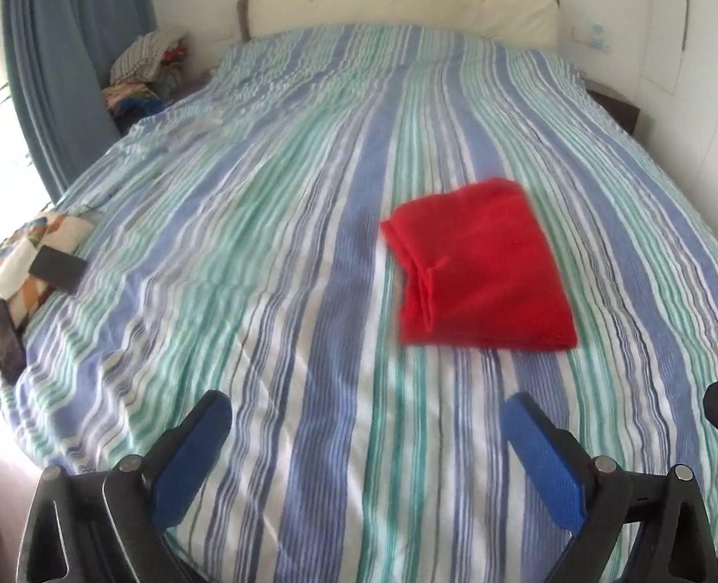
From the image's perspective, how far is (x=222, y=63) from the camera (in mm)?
1286

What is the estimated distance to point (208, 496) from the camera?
0.686ft

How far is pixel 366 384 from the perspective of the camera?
27.9 cm

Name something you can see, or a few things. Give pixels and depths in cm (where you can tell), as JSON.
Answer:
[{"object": "striped bedspread", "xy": [265, 268], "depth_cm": 37.7}, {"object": "folded red garment", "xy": [481, 268], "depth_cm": 32.3}, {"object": "blue curtain", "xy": [69, 57]}]

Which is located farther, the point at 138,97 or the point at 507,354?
the point at 138,97

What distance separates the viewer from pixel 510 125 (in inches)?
24.67

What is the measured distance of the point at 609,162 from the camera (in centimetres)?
50.8

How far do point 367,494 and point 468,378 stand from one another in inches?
5.29

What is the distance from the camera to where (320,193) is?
1.543ft

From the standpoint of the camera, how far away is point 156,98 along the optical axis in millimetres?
1431

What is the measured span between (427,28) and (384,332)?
1.51 meters

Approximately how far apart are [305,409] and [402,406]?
0.08 metres

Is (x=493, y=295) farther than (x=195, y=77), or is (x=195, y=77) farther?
(x=195, y=77)

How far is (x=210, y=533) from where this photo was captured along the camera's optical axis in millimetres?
189

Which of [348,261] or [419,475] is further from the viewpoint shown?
[348,261]

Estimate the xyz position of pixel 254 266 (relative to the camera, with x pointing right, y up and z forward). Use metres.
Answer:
(-0.127, 0.031, 0.381)

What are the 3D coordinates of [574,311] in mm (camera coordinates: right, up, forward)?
(242, -20, 308)

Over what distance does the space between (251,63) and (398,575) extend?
5.697 ft
